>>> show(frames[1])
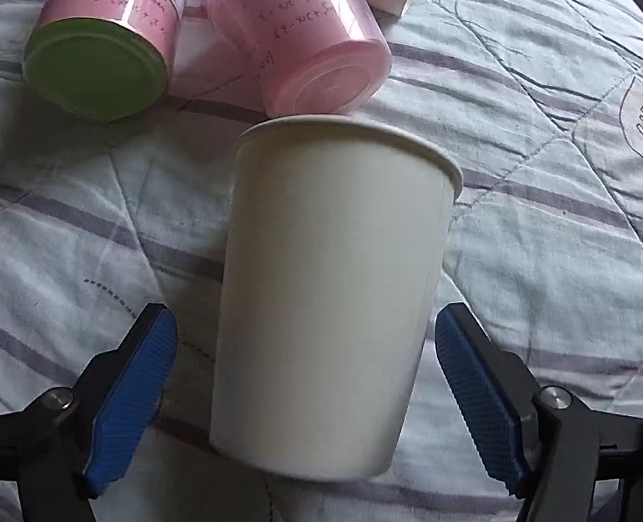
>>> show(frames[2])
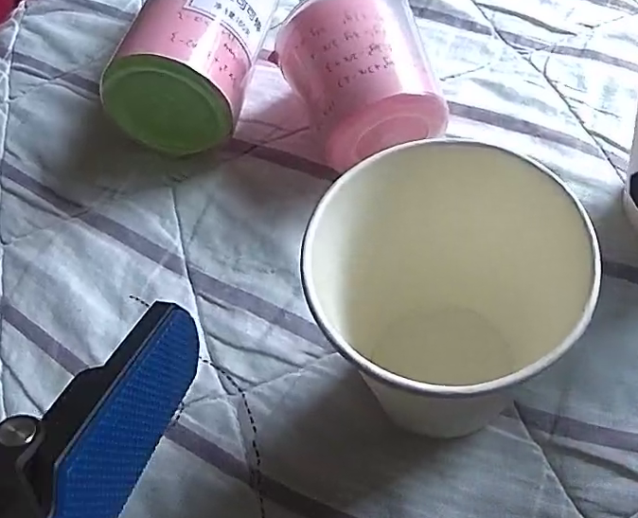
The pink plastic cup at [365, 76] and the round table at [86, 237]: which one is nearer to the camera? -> the pink plastic cup
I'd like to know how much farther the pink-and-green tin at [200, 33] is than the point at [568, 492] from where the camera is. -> 57 mm
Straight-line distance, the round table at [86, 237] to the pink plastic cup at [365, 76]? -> 150 mm
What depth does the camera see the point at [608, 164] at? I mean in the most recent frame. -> 245 mm
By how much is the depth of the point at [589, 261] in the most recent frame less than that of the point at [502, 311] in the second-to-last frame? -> 30 mm
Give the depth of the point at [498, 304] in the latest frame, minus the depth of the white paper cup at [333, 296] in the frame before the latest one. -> 102 mm
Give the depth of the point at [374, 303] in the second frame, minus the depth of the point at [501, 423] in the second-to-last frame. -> 124 mm
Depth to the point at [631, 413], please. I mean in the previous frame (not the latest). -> 150 mm
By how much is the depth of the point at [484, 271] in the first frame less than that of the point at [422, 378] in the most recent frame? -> 43 mm
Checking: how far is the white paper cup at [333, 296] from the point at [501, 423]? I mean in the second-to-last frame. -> 47 mm
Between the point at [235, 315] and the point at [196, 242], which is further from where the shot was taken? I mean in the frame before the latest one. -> the point at [196, 242]
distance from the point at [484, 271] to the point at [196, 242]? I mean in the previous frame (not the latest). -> 114 mm
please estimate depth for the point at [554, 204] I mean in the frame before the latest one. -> 178 mm
